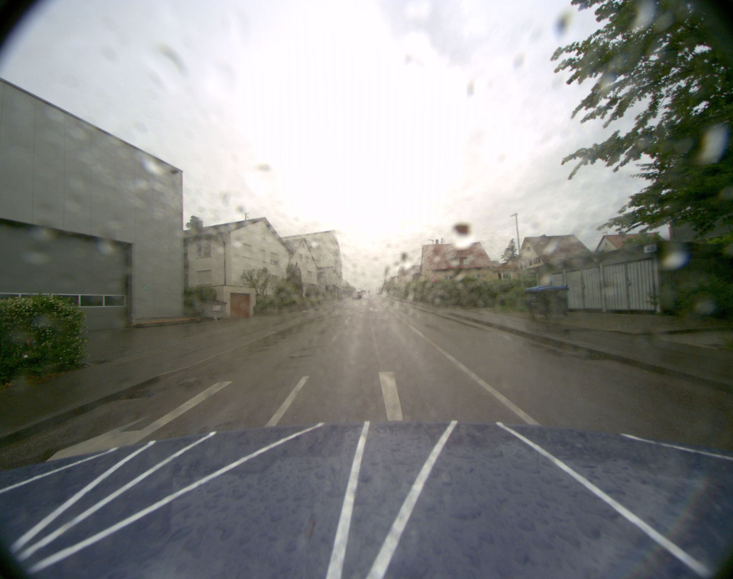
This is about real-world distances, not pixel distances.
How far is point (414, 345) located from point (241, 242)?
24047 mm

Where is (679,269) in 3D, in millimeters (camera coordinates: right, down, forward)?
(9640, -699, 7965)

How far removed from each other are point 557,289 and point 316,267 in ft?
149

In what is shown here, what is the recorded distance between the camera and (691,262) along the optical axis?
26.1 feet

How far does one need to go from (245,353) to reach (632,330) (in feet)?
37.8

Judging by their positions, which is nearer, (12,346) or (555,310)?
(12,346)

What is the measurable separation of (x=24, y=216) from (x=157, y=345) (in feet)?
31.2

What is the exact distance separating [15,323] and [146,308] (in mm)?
12995

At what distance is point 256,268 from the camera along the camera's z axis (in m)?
27.8

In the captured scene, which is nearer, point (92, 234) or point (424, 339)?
point (424, 339)

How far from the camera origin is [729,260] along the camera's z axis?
7834 millimetres

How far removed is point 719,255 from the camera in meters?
8.16

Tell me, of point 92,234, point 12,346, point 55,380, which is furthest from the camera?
point 92,234

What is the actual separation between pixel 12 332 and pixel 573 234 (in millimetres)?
63192

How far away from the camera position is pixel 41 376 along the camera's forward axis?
16.7ft

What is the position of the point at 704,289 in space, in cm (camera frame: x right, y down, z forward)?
(921, -7, 705)

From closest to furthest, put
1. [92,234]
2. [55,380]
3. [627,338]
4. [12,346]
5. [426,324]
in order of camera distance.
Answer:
[12,346] < [55,380] < [627,338] < [426,324] < [92,234]

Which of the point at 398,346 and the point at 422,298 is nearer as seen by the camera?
the point at 398,346

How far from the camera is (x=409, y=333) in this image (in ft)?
32.5

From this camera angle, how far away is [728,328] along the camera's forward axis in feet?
21.8

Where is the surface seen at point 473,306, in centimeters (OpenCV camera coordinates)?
(891, 116, 2170)

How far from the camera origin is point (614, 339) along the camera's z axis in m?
6.97

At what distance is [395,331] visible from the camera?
413 inches
